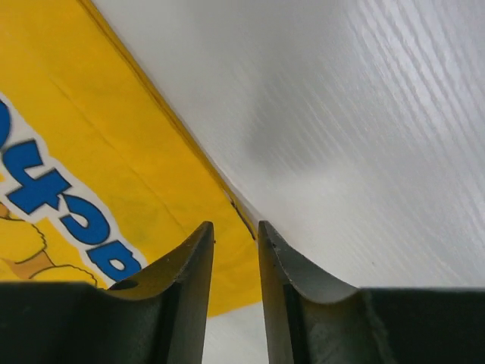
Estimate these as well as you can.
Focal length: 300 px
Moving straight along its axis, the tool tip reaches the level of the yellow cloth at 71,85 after 7 centimetres.
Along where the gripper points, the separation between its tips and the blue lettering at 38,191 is 6 centimetres.
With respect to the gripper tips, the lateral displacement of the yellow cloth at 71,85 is 9 centimetres to the left.
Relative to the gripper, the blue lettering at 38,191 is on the left.
